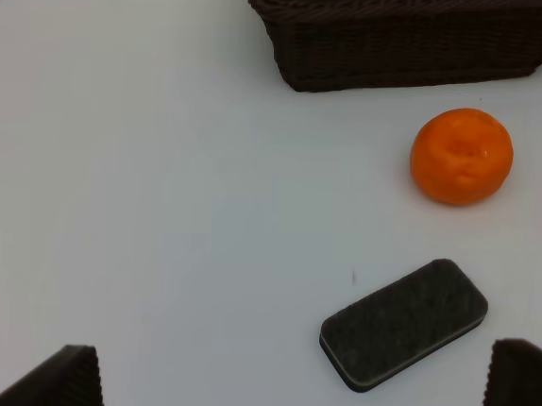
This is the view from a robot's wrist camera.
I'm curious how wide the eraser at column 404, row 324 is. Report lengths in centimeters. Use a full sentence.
The breadth of the eraser at column 404, row 324 is about 5.2 cm.
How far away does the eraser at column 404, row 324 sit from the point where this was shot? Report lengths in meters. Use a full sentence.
The eraser at column 404, row 324 sits 0.378 m from the camera.
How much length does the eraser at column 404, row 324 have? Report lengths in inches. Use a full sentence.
Physically, the eraser at column 404, row 324 is about 4.5 in in length.
